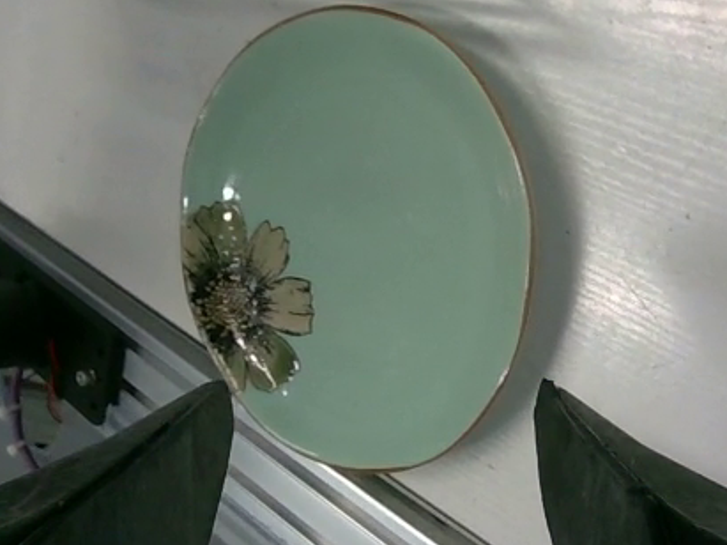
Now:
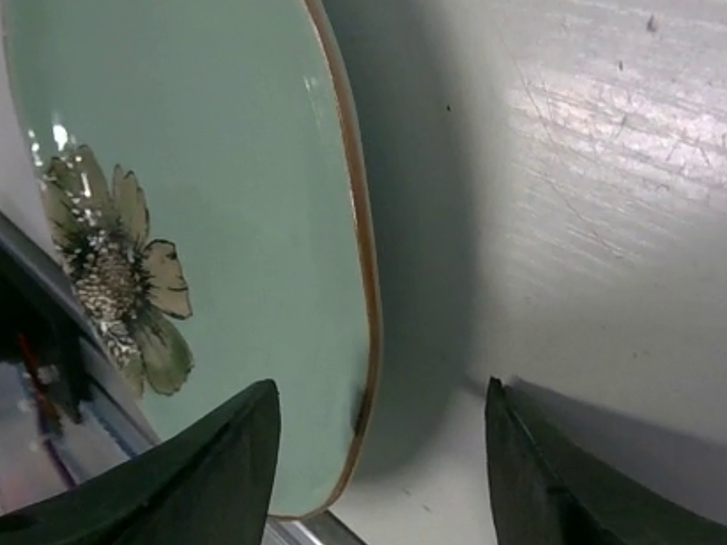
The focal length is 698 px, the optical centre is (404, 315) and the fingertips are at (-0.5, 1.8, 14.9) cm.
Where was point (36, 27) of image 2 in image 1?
[233, 121]
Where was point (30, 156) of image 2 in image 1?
[180, 205]
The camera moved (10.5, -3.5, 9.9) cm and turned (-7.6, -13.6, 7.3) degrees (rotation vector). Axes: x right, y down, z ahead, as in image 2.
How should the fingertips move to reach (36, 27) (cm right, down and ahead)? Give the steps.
Same point in image 1: (233, 121)
Lens distortion: small
With the camera's turn undone = (233, 121) rotated by (7.6, 13.6, -7.3) degrees = (369, 39)
Parallax in x = 369 - 36 = 333 px
Pixels from centre = 369 - 404 = -35 px
Depth = (focal length * move right - pixels from centre * move ahead) / parallax = (698 * 10.5 - (-35) * 9.9) / 333 = (7329 - (-346.5)) / 333 = 7675.5 / 333 = 23.0 cm
Right of the camera ≈ -12.3 cm
Down from the camera ≈ -9.6 cm
Offset = (right, down, depth) - fingertips = (-12.3, -9.6, 23.0) - (-0.5, 1.8, 14.9) = (-11.8, -11.4, 8.1) cm
If I closed now, would that point be between the fingertips? no
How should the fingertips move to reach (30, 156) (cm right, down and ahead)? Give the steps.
Same point in image 1: (180, 205)
Lens distortion: small
With the camera's turn undone = (180, 205) rotated by (7.6, 13.6, -7.3) degrees = (332, 134)
Parallax in x = 332 - 30 = 302 px
Pixels from centre = 332 - 404 = -72 px
Depth = (focal length * move right - pixels from centre * move ahead) / parallax = (698 * 10.5 - (-72) * 9.9) / 302 = (7329 - (-712.8)) / 302 = 8041.8 / 302 = 26.6 cm
Right of the camera ≈ -14.4 cm
Down from the camera ≈ -6.1 cm
Offset = (right, down, depth) - fingertips = (-14.4, -6.1, 26.6) - (-0.5, 1.8, 14.9) = (-13.9, -7.9, 11.7) cm
If I closed now, would that point be between the fingertips? no
